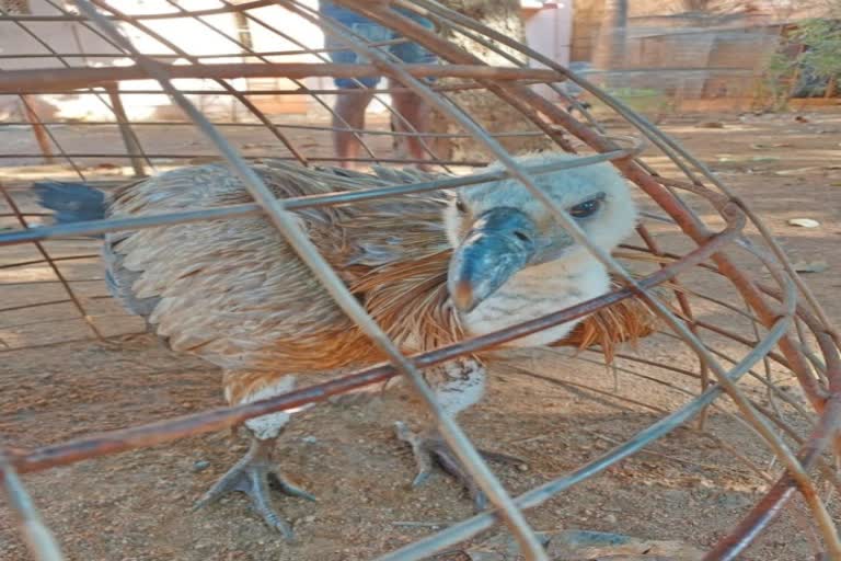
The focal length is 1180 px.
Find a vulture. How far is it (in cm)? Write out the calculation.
Location: (377, 262)
Edges: (110, 288), (609, 275)
Apparent size = √((609 - 110)² + (288 - 275)²) = 499 px
Physical size ≈ 55.0 cm
Distance = focal length × physical size / apparent size = 1180 × 55.0 / 499 = 130.1 cm
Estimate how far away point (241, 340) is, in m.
1.260
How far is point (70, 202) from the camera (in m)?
1.532
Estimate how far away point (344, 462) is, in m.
1.389
